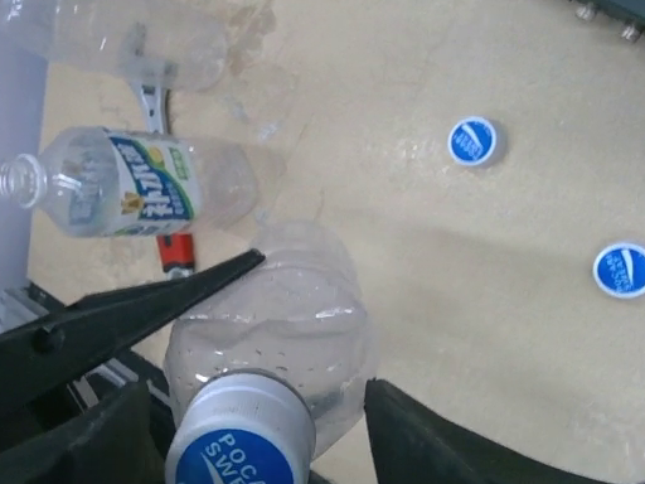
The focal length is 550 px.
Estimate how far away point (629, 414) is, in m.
0.30
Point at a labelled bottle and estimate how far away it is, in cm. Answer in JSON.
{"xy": [126, 180], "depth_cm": 34.2}
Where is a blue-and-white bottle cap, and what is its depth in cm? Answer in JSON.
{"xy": [241, 456], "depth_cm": 10.7}
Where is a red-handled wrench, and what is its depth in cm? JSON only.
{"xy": [176, 250], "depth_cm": 49.2}
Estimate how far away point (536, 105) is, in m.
0.32
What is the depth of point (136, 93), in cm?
51.2
